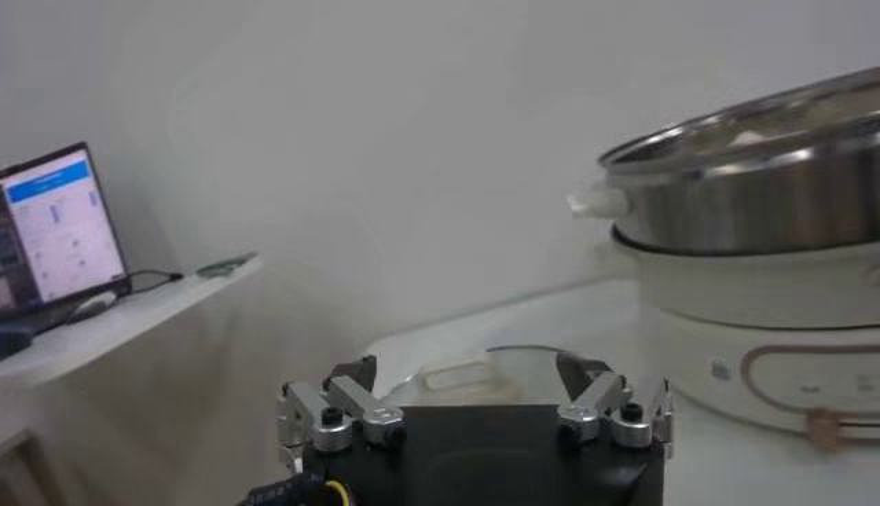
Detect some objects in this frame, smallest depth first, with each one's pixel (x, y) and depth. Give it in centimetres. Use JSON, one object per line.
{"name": "white electric steamer pot", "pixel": [750, 231], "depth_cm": 28.9}
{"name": "white computer mouse", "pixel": [98, 304], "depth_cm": 61.9}
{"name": "laptop", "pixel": [59, 248], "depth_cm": 74.3}

